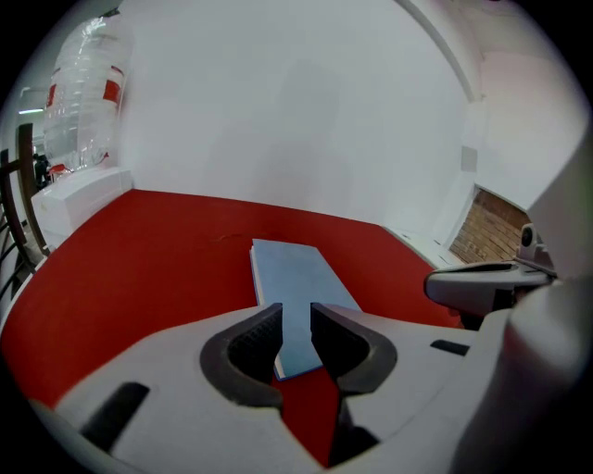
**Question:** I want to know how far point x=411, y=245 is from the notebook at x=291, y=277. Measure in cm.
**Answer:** 71.8 centimetres.

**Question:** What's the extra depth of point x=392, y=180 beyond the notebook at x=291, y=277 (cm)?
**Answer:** 37.8 centimetres.

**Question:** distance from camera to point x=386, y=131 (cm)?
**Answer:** 44.8 centimetres.

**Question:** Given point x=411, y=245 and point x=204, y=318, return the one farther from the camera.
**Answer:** Point x=411, y=245.

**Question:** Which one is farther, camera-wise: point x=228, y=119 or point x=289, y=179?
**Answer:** Point x=289, y=179.

